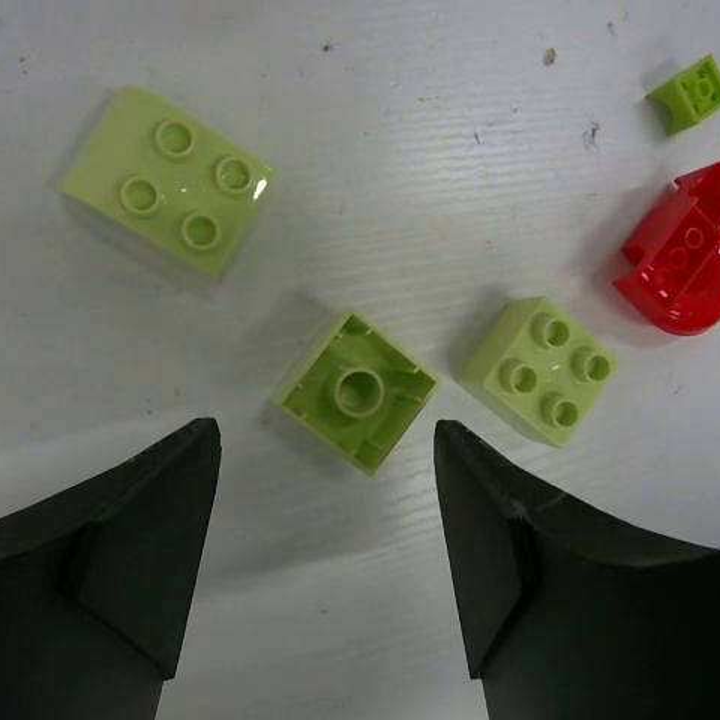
Is the square green lego seen at (152, 168) further left than the gripper is?
yes
Is the red lego seen at (681, 281) further left than the gripper is?
no
Is the tiny green lego seen at (539, 371) further left than the gripper is?
no
